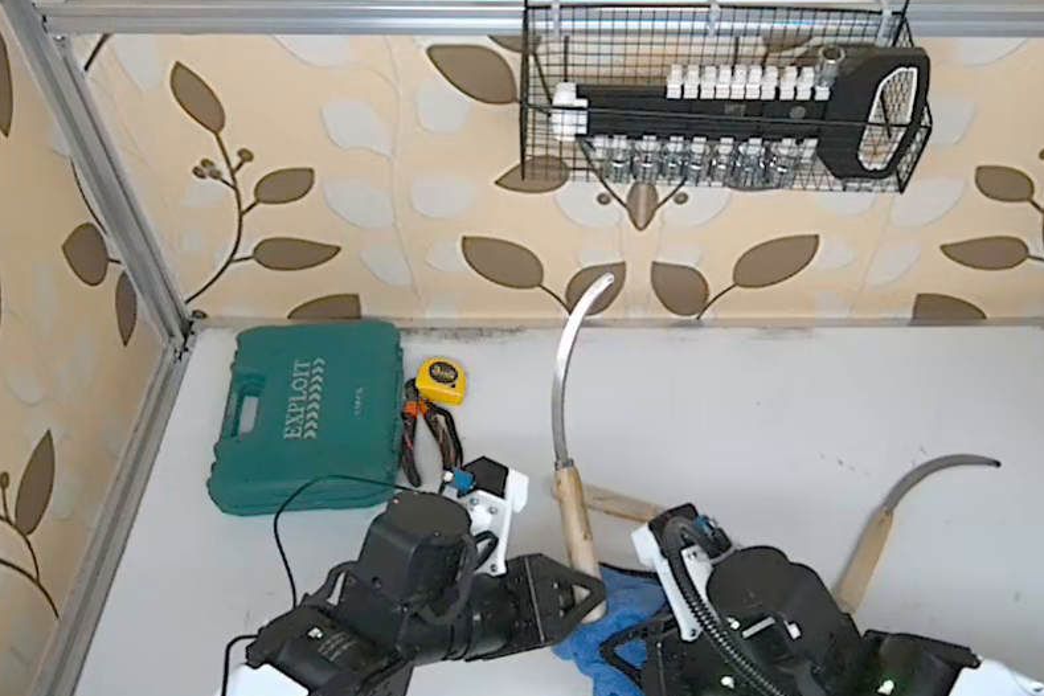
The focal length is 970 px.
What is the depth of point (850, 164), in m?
0.895
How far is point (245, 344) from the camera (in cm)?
116.0
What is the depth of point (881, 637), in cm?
63.0
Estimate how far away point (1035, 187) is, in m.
1.108
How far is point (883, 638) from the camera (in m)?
0.627
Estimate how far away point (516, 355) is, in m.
1.226
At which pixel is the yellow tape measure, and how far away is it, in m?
(441, 379), 1.146 m
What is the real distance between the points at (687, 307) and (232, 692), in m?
0.839
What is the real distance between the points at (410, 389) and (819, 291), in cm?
52.3
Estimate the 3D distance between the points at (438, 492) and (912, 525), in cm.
60.5
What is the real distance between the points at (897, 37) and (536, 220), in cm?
43.4
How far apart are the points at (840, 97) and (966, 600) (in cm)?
50.9
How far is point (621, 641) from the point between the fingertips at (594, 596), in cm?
4.6
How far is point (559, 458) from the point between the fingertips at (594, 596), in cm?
11.8
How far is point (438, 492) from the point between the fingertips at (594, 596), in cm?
19.3
